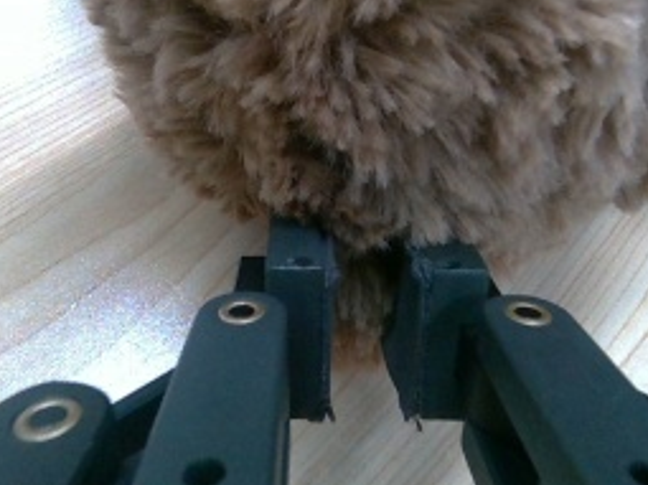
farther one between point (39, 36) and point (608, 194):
point (39, 36)
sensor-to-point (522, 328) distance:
73 mm
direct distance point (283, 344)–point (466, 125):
44 mm
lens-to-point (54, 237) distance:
135 mm
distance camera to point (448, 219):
91 mm
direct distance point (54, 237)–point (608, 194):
123 mm
